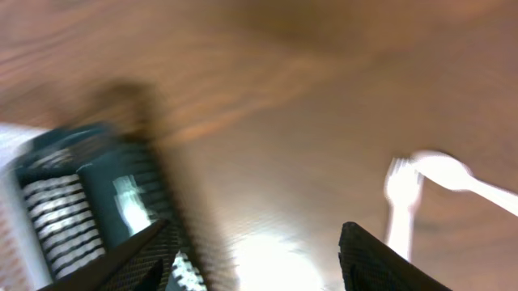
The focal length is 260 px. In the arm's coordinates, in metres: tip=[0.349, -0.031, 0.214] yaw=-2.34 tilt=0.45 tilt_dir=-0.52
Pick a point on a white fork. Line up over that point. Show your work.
White fork: pixel (403, 180)
Spot straight below the gripper: (279, 175)
Gap right in the image ≈ 0.142 m
Gap up in the image ≈ -0.003 m
Image right, in the arm's axes = (cos(yaw), sin(yaw)) = (cos(-2.34), sin(-2.34)) = (-0.696, -0.718)
Image up, in the arm's axes = (-sin(yaw), cos(yaw)) = (0.718, -0.696)
Move = gap right * image right + gap up * image up = 0.142 * (-0.696, -0.718) + (-0.003) * (0.718, -0.696) = (-0.101, -0.100) m
Target = tip + move = (0.349, -0.031) + (-0.101, -0.100) = (0.248, -0.131) m
Distance to move = sqrt((-0.101)^2 + (-0.100)^2) = 0.142 m
Lined up before moving (within 0.02 m)? 0.142 >= 0.02, so no
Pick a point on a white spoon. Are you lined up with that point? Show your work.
White spoon: pixel (435, 165)
Spot straight below the gripper: (279, 175)
Gap right in the image ≈ 0.177 m
Gap up in the image ≈ 0.016 m
Image right, in the arm's axes = (cos(yaw), sin(yaw)) = (cos(-2.34), sin(-2.34)) = (-0.696, -0.718)
Image up, in the arm's axes = (-sin(yaw), cos(yaw)) = (0.718, -0.696)
Move = gap right * image right + gap up * image up = 0.177 * (-0.696, -0.718) + 0.016 * (0.718, -0.696) = (-0.112, -0.138) m
Target = tip + move = (0.349, -0.031) + (-0.112, -0.138) = (0.237, -0.169) m
Distance to move = sqrt((-0.112)^2 + (-0.138)^2) = 0.178 m
Lined up (within 0.02 m)? 0.178 >= 0.02, so no
